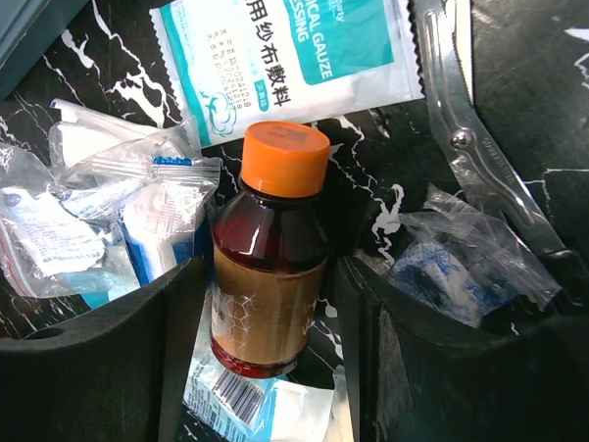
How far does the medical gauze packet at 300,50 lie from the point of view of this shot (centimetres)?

13.1 cm

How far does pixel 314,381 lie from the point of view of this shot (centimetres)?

20.4 cm

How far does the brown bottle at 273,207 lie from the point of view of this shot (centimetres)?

12.3 cm

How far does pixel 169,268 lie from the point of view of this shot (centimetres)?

14.1 cm

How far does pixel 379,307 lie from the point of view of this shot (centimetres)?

9.2 cm

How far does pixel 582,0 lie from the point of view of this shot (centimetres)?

9.4 cm

